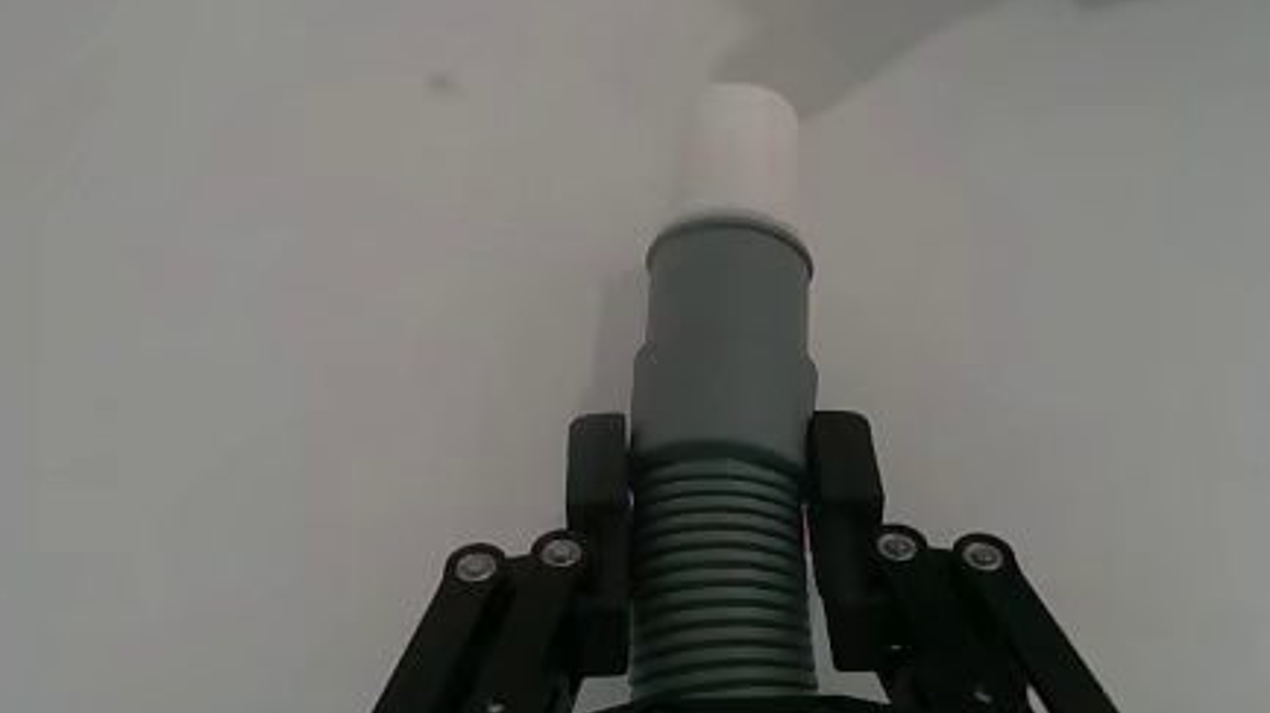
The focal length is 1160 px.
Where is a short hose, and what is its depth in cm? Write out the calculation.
Pixel: (717, 564)
Endpoints: (632, 393), (813, 393)
Apparent size = 813 - 632 = 181 px
Real size ≈ 2.4 cm
Depth = focal length · real size / apparent size = 1160 · 2.4 / 181 = 15.4 cm
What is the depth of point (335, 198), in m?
0.216
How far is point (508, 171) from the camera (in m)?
0.218
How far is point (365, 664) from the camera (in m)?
0.154
